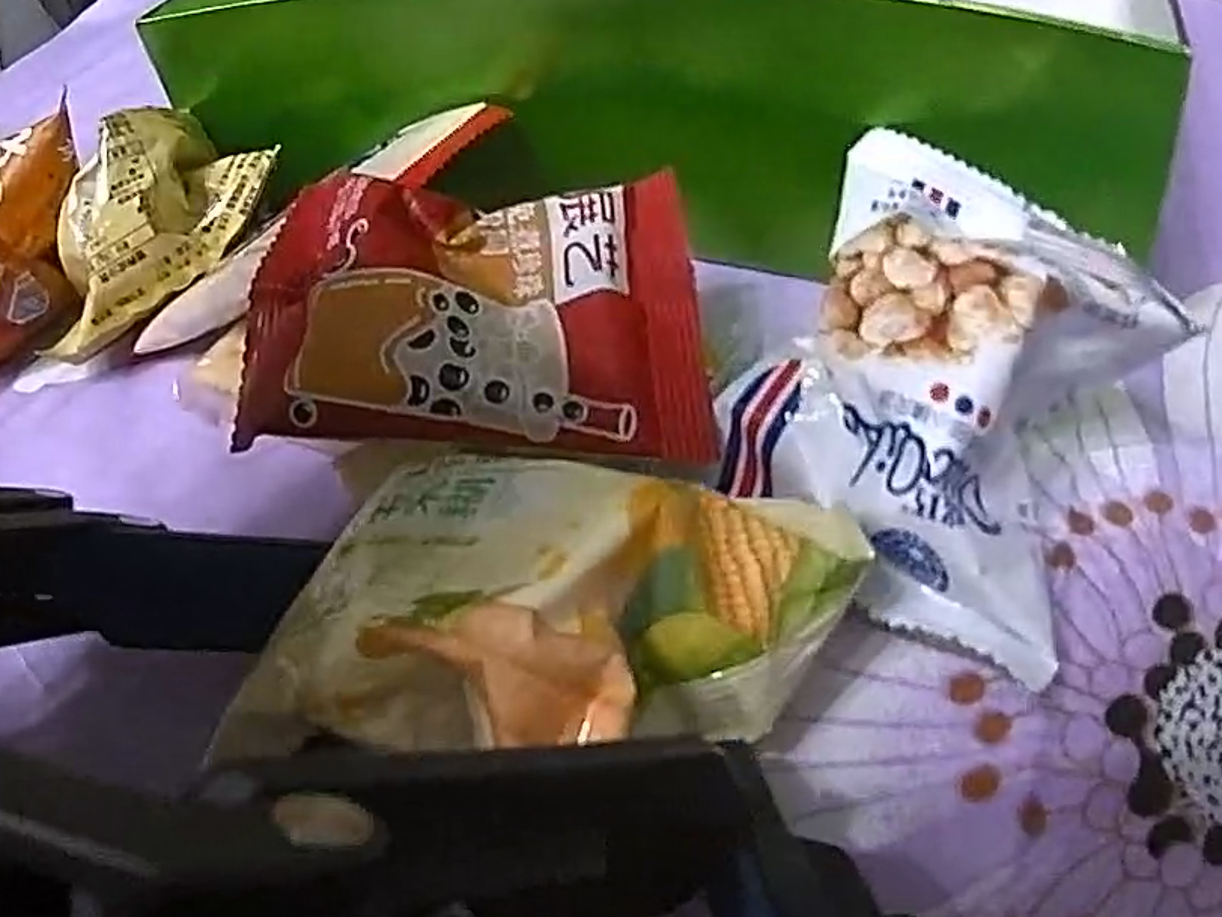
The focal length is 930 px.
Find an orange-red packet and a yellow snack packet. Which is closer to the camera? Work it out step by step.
Orange-red packet: pixel (401, 310), depth ~ 14.9 cm
Yellow snack packet: pixel (494, 603), depth ~ 10.8 cm
Compare the depths: 10.8 < 14.9
Answer: yellow snack packet
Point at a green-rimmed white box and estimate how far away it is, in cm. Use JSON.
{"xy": [711, 5], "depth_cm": 15.5}
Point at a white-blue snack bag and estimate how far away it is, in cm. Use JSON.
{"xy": [969, 310], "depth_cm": 12.0}
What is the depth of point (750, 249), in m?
0.200
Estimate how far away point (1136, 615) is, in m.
0.129
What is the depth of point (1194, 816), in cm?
10.6
